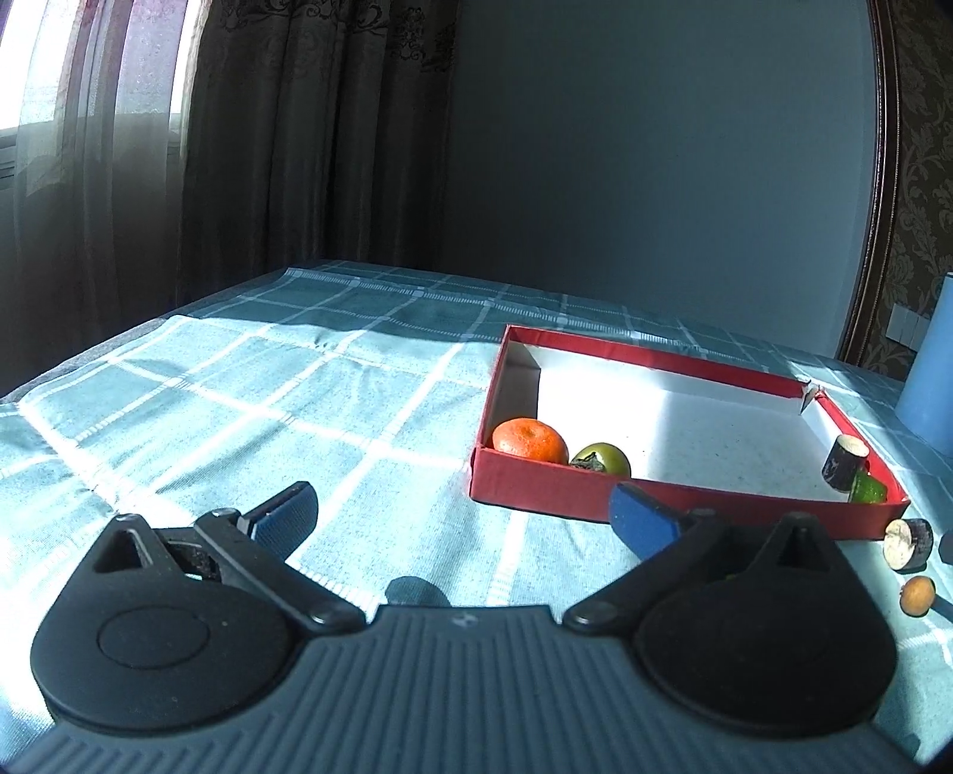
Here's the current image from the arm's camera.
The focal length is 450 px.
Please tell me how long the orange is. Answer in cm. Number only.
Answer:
3.9
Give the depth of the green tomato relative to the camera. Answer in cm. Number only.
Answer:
21.5
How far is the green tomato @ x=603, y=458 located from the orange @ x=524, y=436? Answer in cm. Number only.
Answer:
4.2
